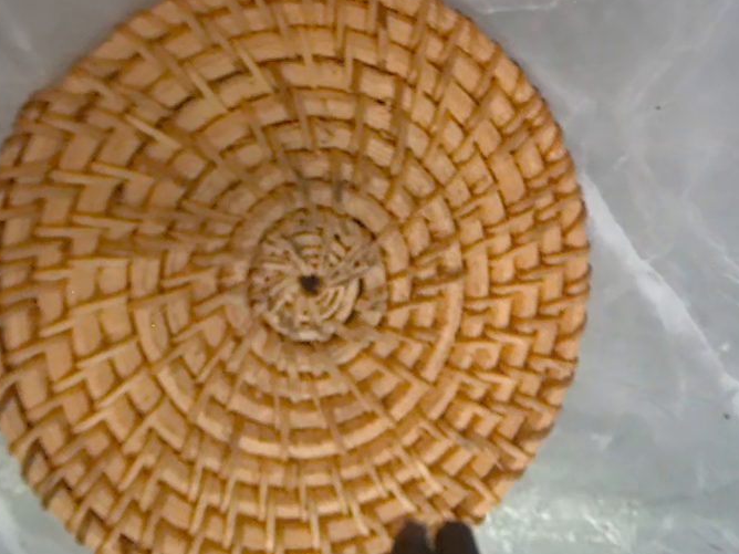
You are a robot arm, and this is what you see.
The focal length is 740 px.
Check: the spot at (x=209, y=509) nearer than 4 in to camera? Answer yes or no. No
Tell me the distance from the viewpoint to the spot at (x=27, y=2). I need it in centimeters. 12.2 cm
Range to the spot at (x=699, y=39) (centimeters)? 14.5 cm
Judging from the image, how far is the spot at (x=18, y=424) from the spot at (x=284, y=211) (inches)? 2.0 in
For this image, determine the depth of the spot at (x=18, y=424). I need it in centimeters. 13.0 cm
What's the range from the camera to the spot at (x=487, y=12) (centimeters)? 13.6 cm
